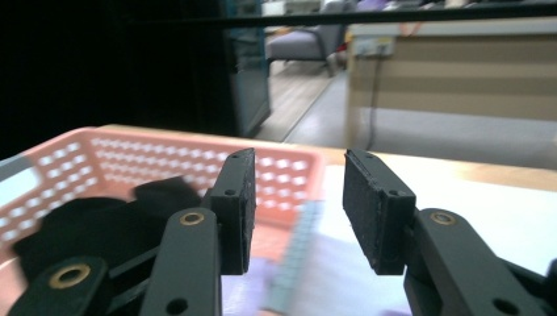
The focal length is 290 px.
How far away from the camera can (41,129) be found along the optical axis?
1.100 m

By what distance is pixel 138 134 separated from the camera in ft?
0.986

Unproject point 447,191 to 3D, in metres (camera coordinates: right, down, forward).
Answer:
(0.189, 0.038, 0.317)

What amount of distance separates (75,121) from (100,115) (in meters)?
0.134

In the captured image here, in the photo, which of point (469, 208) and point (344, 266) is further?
point (469, 208)

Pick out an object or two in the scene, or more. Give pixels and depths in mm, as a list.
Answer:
- pale lavender cloth (315, 277): 233 mm

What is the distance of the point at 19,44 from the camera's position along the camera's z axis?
3.256 feet

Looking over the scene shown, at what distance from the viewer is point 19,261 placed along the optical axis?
0.799 ft

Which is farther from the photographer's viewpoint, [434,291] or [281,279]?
[281,279]

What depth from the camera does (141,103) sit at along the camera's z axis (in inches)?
55.78

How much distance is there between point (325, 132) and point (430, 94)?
0.811 m

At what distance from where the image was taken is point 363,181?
0.281ft

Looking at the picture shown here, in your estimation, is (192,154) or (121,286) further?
(192,154)

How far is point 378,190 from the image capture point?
76 millimetres

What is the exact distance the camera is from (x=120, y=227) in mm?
254

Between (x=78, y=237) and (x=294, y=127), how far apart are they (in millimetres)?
1996

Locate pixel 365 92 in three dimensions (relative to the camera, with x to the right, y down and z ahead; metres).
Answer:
(0.454, -0.334, 1.473)

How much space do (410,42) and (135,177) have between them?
1.323 meters
